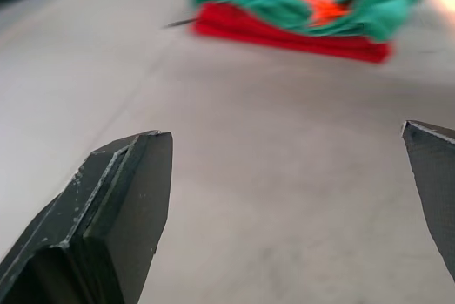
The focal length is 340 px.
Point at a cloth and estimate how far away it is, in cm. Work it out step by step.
Position in the image: (219, 20)
Opposite edges: (198, 15), (390, 52)
Size in pixels = √((390 − 198)² + (52 − 15)²) = 196 px
Actual size ≈ 22.0 cm
Depth = focal length × actual size / size in pixels = 340 × 22.0 / 196 = 38.2 cm
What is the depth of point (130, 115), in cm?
29.0
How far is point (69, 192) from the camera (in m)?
0.063
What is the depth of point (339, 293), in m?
0.178
